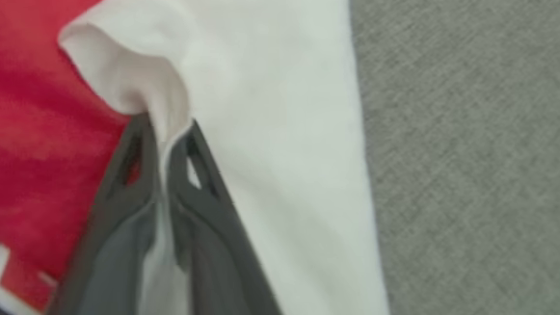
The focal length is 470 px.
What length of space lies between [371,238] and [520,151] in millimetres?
57

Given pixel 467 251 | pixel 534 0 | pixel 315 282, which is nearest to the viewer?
pixel 315 282

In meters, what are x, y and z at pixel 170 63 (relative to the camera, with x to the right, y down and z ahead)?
(-0.024, -0.021, 0.103)

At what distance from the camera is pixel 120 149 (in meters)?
0.090

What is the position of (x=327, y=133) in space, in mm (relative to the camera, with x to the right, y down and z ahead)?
(11, -6, 118)

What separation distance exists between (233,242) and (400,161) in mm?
65

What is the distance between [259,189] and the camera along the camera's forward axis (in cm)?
10.7

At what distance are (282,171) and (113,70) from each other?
45 millimetres

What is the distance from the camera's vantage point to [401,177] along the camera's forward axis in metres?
0.127

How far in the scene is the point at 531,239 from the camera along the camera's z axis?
13.9 centimetres

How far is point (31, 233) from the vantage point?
91 mm

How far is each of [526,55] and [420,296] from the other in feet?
0.283

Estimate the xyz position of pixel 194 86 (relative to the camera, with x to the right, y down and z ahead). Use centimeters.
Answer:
(-1.9, -1.6, 10.7)

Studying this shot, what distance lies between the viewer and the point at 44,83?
0.097 metres

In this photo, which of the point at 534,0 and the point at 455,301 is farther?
the point at 534,0

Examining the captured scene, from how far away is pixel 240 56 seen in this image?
0.114 metres

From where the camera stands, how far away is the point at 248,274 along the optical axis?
0.232 feet

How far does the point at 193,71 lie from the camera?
10.8 cm

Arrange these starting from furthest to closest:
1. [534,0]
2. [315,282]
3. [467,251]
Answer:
[534,0] → [467,251] → [315,282]

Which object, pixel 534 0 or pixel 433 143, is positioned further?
pixel 534 0
